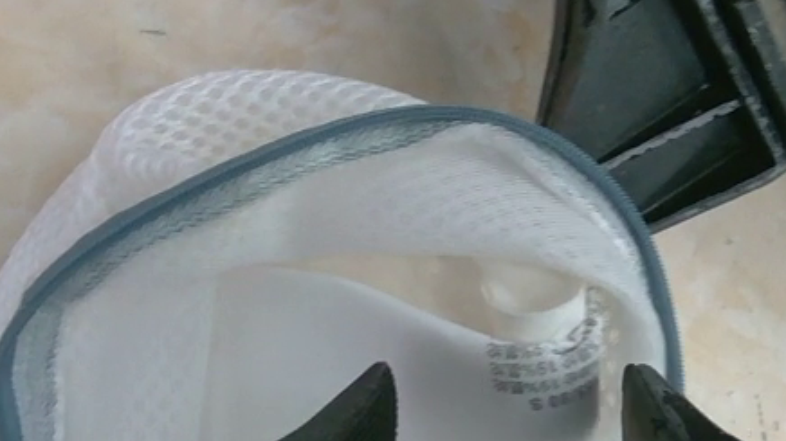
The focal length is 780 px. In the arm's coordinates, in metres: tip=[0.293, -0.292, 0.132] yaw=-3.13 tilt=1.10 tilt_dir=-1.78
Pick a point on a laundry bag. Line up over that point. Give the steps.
Laundry bag: pixel (341, 193)
Where the gripper would land: (373, 405)
Error right in the image ~ -0.031 m
Error up in the image ~ 0.039 m
Image right, in the arm's axes = (cos(yaw), sin(yaw)) = (cos(-3.13), sin(-3.13)) = (-1.000, -0.012)
Image up, in the arm's axes = (-sin(yaw), cos(yaw)) = (0.012, -1.000)
Move = error right * image right + error up * image up = -0.031 * (-1.000, -0.012) + 0.039 * (0.012, -1.000) = (0.031, -0.039) m
New position = tip + move = (0.293, -0.292) + (0.031, -0.039) = (0.324, -0.331) m
Distance to move = sqrt(0.031**2 + (-0.039)**2) = 0.050 m
Already lined up (within 0.02 m)? 0.050 >= 0.02, so no
